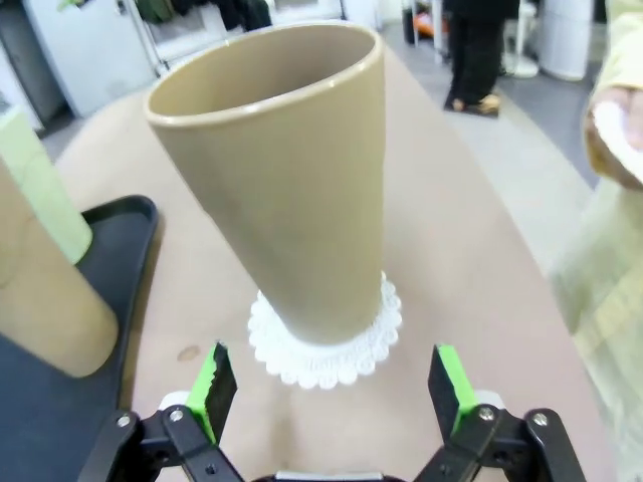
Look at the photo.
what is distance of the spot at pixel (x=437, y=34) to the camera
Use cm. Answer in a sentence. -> From the lens, the spot at pixel (x=437, y=34) is about 221.6 centimetres away.
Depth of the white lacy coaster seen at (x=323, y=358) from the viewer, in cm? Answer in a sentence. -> The white lacy coaster seen at (x=323, y=358) appears at a camera distance of 20.4 centimetres.
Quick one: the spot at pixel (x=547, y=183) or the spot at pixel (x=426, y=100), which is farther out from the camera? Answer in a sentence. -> For the spot at pixel (x=426, y=100) versus the spot at pixel (x=547, y=183), the deeper object is the spot at pixel (x=547, y=183).
